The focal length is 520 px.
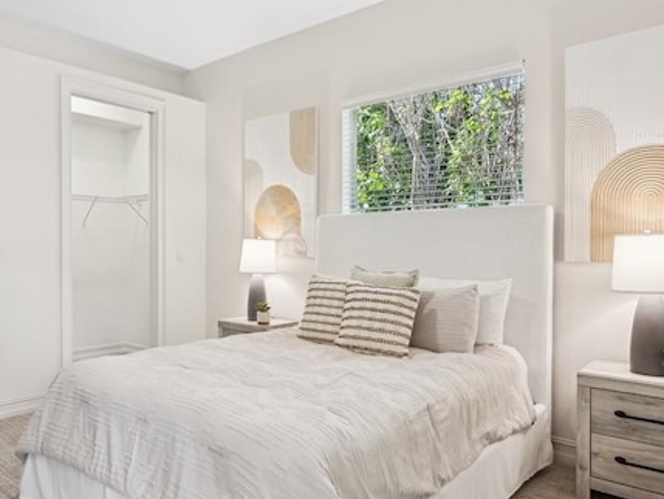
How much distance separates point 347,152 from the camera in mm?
3961

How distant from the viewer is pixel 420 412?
1862mm

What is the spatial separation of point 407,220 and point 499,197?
56 centimetres

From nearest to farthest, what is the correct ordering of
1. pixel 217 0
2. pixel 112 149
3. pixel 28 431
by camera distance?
pixel 28 431, pixel 217 0, pixel 112 149

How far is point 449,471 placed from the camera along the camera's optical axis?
1.91 metres

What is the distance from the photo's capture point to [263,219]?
14.4ft

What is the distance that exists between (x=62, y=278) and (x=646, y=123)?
12.5 ft

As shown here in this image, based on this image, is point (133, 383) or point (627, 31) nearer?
point (133, 383)

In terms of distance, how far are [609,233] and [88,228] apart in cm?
474

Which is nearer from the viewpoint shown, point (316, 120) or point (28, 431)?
point (28, 431)

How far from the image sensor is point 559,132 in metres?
3.07

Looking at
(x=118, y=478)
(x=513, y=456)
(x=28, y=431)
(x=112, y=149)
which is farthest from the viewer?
(x=112, y=149)

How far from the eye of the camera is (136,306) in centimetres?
554

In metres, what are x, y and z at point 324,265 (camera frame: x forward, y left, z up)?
(3.79, 0.07, -0.12)

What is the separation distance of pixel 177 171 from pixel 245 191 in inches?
27.0

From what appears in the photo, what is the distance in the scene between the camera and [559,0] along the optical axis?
3081 millimetres

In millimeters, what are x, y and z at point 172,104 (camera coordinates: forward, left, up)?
(4573, 1455, 1318)

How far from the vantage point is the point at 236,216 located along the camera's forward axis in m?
4.62

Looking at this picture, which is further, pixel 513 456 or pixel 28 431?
pixel 513 456

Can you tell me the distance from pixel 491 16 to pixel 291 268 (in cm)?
223

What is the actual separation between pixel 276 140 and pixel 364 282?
5.85 feet

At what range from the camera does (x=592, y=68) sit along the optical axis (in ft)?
9.61

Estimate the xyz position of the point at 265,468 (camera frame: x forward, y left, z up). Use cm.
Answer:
(142, 19, -60)
